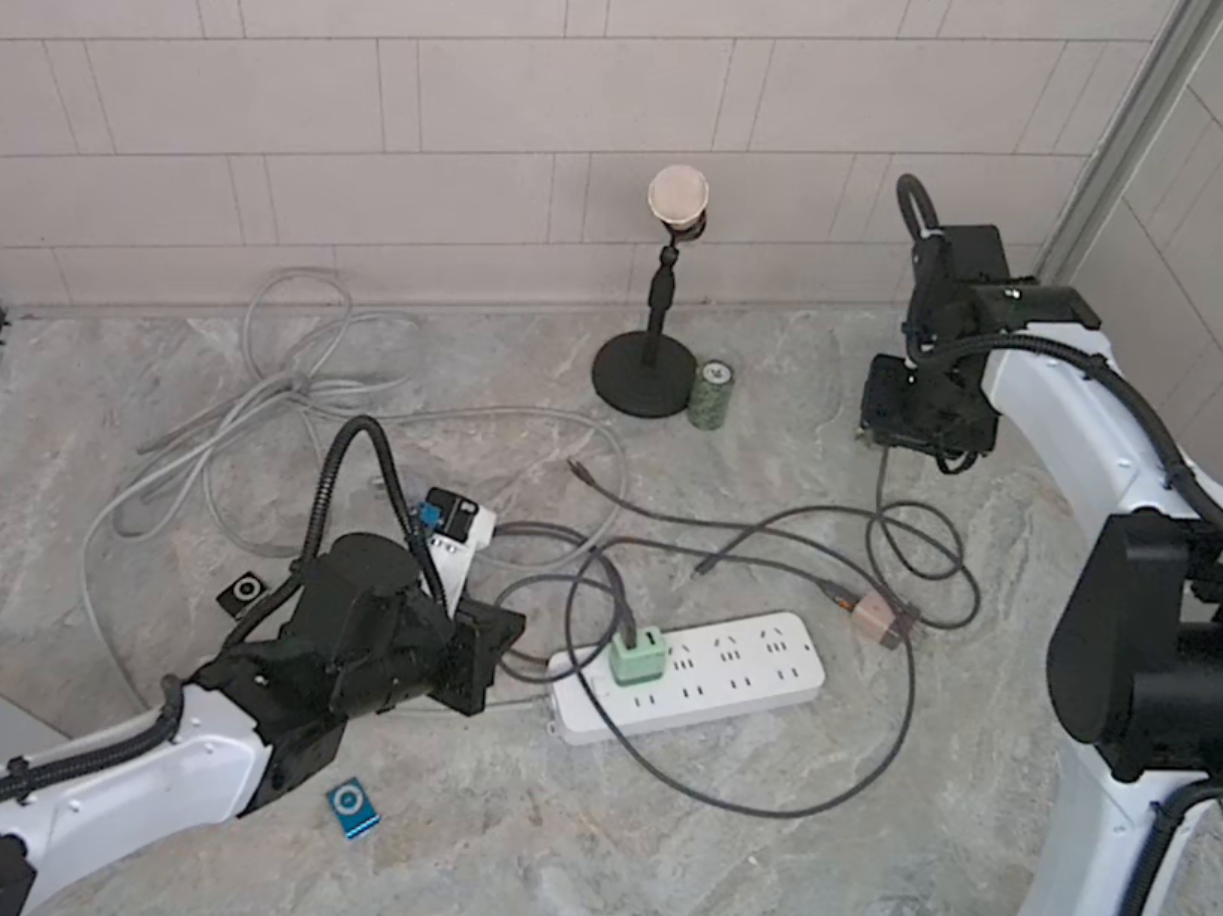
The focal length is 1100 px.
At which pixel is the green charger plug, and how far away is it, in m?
(639, 662), 0.880 m
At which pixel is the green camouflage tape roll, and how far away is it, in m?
(713, 383), 1.067 m
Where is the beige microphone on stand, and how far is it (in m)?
(645, 375), 1.138 m
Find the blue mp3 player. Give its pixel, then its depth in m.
(353, 809), 0.854 m
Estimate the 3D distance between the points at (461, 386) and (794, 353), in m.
0.361
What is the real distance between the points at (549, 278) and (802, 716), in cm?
53.2
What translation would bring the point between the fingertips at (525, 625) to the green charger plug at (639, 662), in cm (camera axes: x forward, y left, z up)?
4.8, -9.3, -4.0
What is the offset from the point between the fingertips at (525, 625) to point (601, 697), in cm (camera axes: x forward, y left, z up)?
6.3, -6.5, -7.1
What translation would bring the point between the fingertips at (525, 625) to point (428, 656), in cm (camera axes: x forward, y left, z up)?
-10.1, 7.0, 0.0
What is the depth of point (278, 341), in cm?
117.8
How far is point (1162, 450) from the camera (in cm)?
57.0
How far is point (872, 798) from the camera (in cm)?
87.3
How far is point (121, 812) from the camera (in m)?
0.516
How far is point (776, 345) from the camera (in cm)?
118.5
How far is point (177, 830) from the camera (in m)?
0.568
